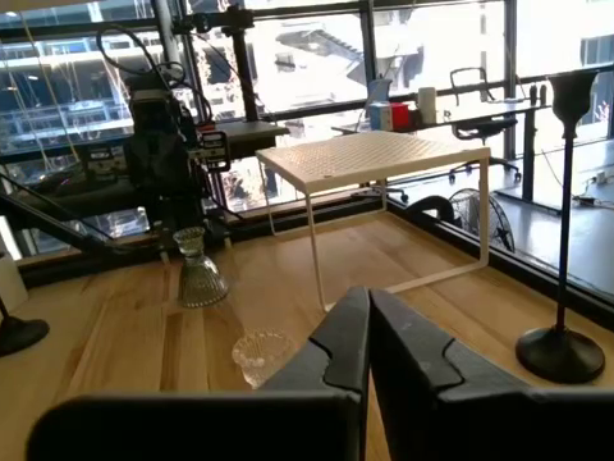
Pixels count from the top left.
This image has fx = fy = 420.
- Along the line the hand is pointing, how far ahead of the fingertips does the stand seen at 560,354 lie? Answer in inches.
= 7.6
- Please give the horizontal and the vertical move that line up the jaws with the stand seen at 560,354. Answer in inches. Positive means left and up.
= [-7.0, -6.4]
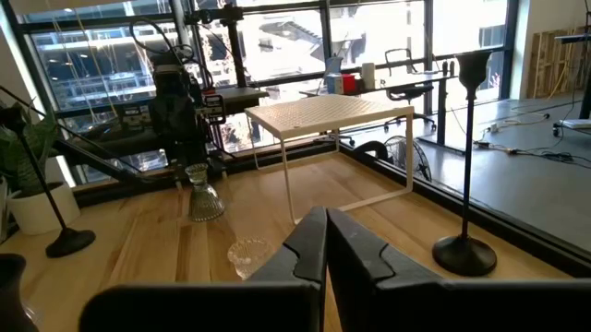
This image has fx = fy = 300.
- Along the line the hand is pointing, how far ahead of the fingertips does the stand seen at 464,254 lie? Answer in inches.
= 7.6
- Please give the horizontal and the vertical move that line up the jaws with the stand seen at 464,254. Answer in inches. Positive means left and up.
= [-7.0, -6.4]
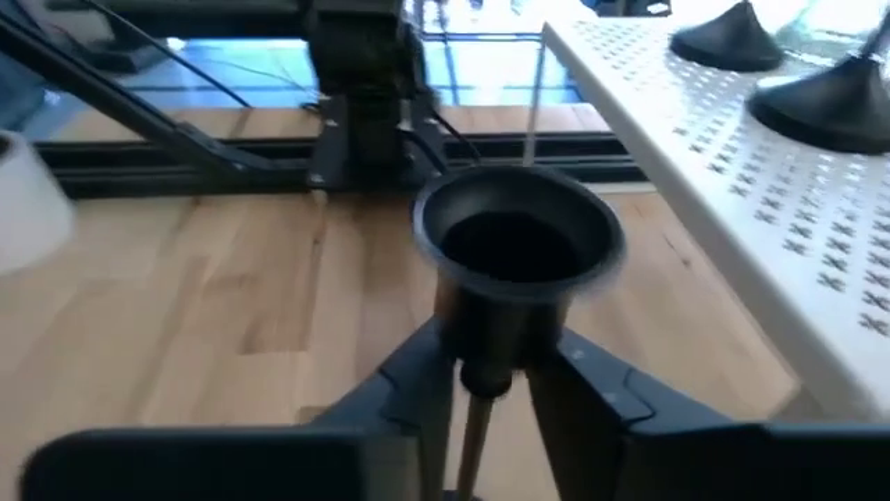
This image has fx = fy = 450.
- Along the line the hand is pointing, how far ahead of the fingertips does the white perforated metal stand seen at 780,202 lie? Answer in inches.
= 2.4
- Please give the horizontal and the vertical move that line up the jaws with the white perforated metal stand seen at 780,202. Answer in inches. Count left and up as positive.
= [-4.2, 0.6]
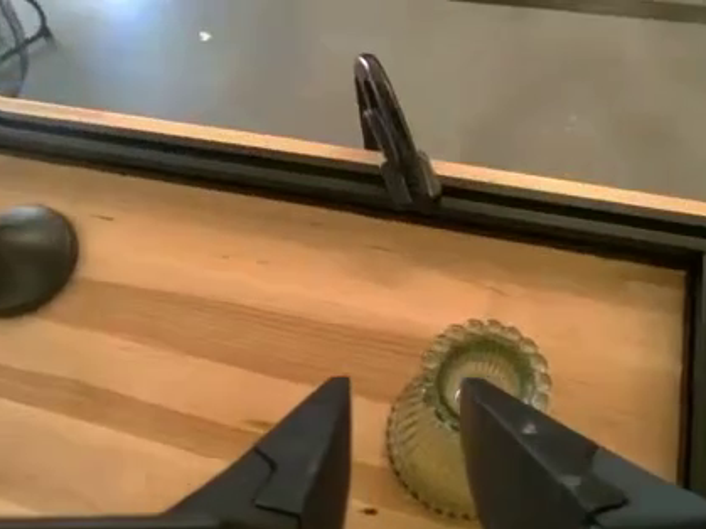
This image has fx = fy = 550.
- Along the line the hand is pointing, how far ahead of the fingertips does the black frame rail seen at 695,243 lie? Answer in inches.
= 5.9
